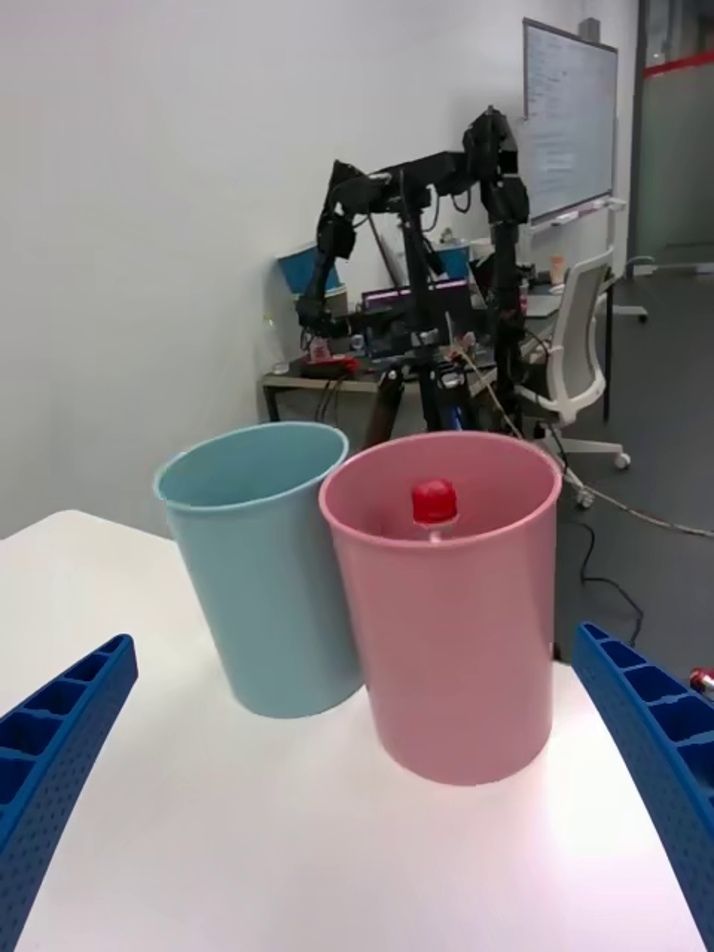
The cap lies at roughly 40.9 cm from the camera.
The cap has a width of 3.0 cm.
